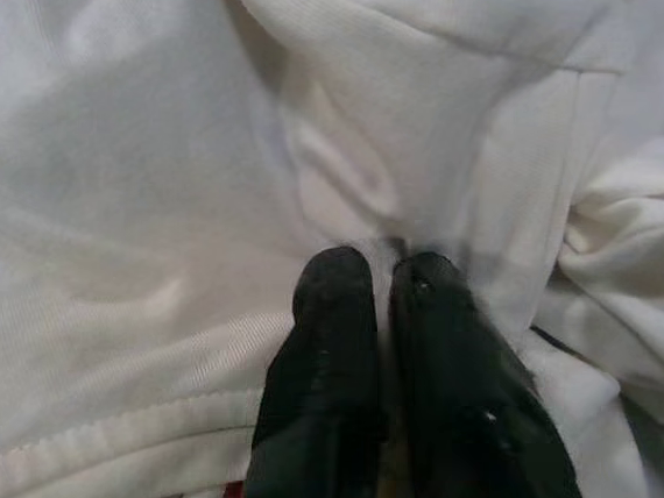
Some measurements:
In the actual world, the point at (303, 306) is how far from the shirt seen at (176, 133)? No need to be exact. Around 4 cm.
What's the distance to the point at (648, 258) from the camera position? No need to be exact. Around 8 cm.
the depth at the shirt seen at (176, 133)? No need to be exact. Around 9 cm.
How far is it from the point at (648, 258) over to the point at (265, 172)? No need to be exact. Around 7 cm.
